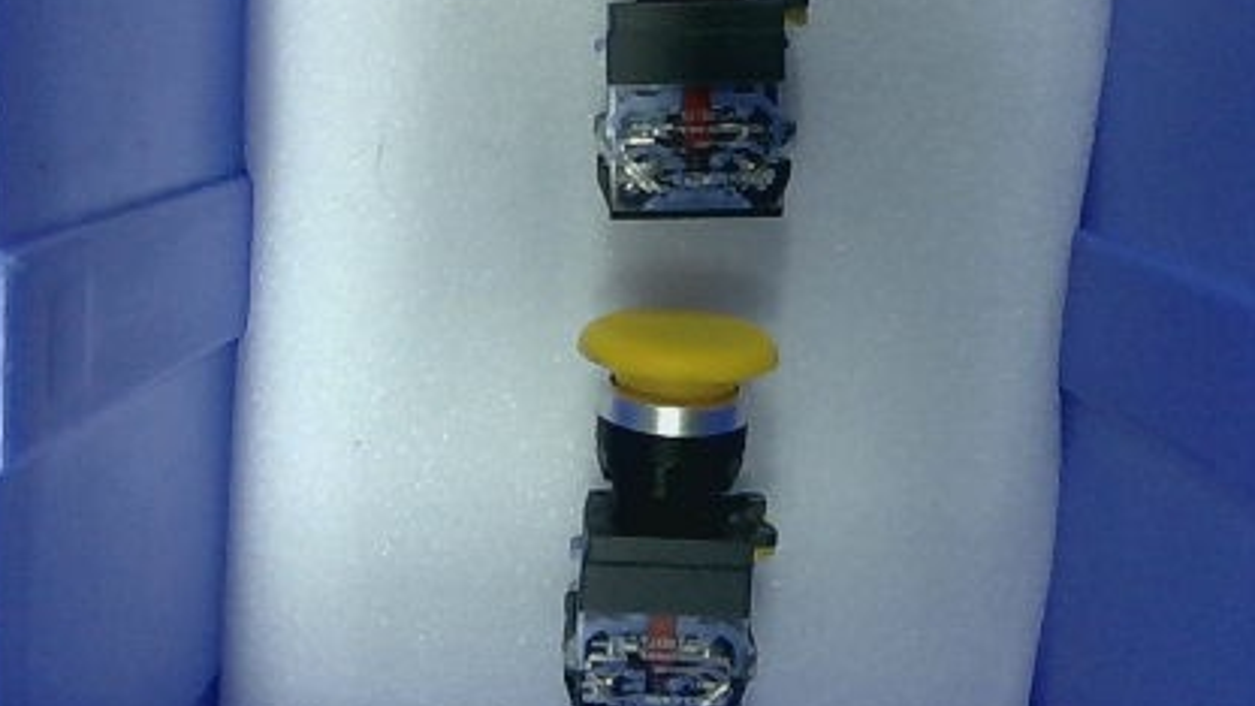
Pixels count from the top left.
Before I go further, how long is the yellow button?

0.036 metres

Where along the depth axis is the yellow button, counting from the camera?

0.256 metres

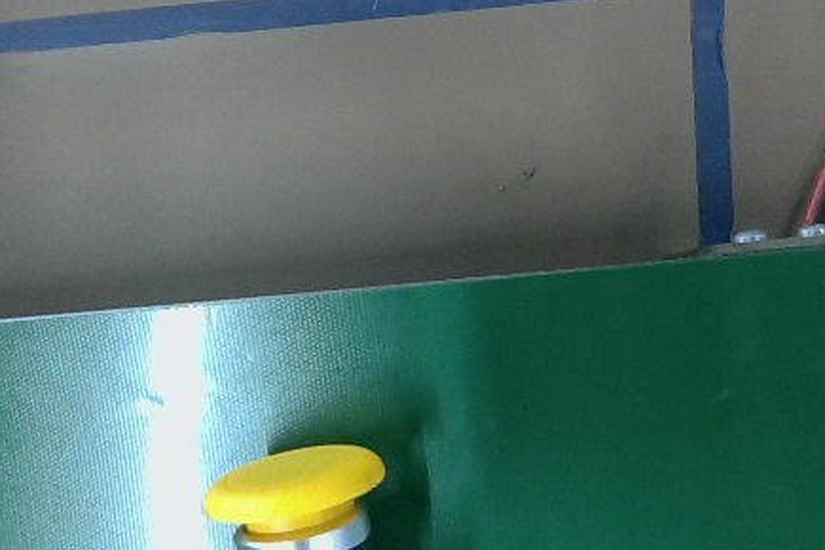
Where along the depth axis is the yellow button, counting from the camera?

0.192 metres

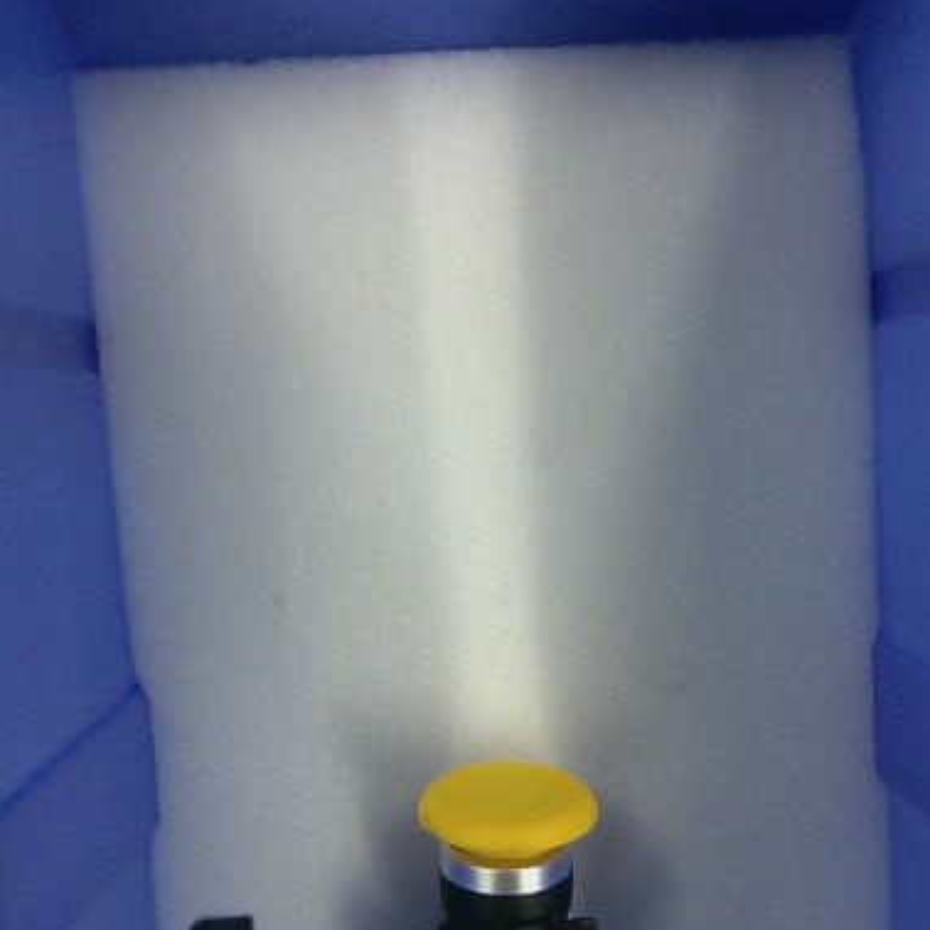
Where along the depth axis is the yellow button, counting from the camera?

0.244 metres

